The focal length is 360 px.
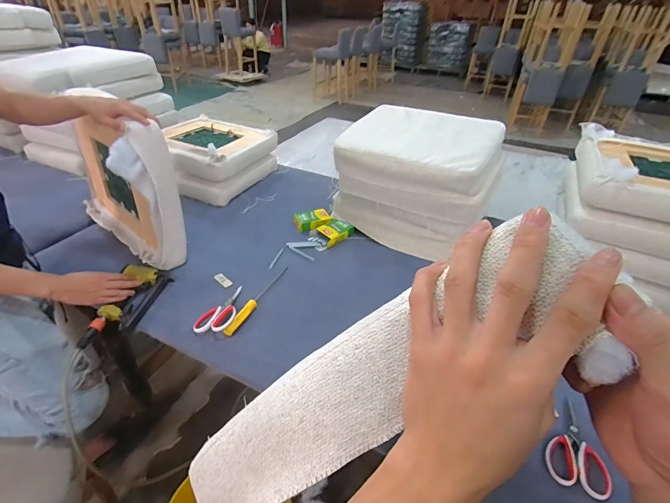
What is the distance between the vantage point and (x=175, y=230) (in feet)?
3.26

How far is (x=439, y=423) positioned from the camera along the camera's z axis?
226mm

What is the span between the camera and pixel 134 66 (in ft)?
5.60

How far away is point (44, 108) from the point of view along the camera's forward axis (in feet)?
2.96

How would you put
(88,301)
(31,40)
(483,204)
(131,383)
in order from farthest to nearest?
(31,40) → (131,383) → (483,204) → (88,301)

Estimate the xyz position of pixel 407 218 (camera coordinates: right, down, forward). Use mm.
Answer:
(237, -107, 1164)

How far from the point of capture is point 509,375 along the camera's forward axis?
7.94 inches

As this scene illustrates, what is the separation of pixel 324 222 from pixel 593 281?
1.10m

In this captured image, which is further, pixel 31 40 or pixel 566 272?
pixel 31 40

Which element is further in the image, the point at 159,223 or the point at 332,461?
the point at 159,223

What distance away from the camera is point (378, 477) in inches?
9.59

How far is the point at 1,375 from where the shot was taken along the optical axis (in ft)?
2.61

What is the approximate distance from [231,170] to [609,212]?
1.22 metres

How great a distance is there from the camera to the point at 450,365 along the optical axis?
0.22 meters

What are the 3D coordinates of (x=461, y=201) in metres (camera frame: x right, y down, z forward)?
(0.365, -0.143, 1.022)

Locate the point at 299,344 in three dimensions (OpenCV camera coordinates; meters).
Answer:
(-0.091, 0.237, 0.909)

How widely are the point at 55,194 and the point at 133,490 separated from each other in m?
1.17

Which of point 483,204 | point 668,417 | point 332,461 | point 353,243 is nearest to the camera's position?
point 668,417

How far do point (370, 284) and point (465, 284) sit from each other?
0.80m

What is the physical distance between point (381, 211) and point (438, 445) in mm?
1001

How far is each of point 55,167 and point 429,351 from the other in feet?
6.39

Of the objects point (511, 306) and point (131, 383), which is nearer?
point (511, 306)

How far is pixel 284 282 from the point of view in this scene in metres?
1.05
